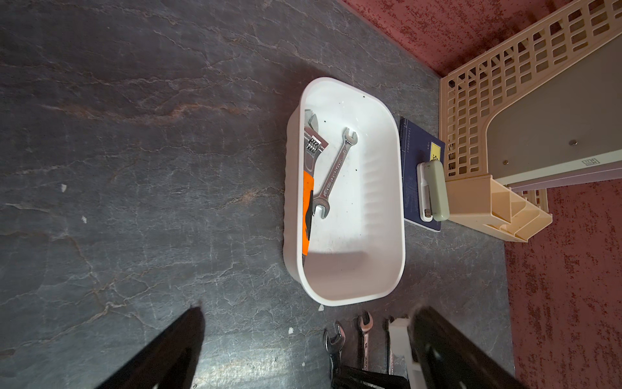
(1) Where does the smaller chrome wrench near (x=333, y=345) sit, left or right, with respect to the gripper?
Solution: right
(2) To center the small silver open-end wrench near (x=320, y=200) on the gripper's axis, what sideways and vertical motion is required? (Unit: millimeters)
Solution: right by 18 millimeters, down by 59 millimeters
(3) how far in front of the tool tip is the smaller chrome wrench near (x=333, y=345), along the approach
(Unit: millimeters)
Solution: roughly 116 millimeters
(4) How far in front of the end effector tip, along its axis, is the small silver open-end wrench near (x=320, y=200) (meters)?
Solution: roughly 0.207 meters
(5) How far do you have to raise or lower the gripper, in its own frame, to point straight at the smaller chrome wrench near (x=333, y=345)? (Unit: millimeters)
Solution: down by 219 millimeters
